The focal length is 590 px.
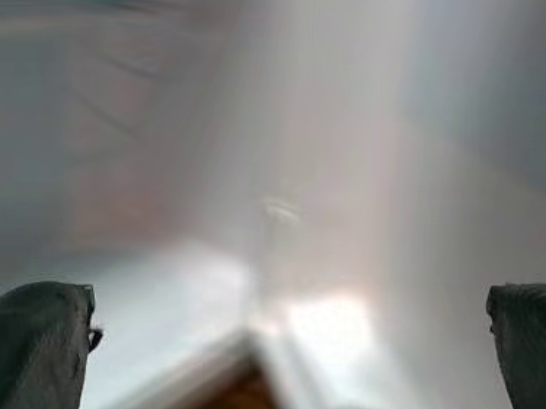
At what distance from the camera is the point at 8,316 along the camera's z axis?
0.08 m

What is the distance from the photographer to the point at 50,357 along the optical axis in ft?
0.25

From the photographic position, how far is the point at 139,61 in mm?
398

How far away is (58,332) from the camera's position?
80 millimetres
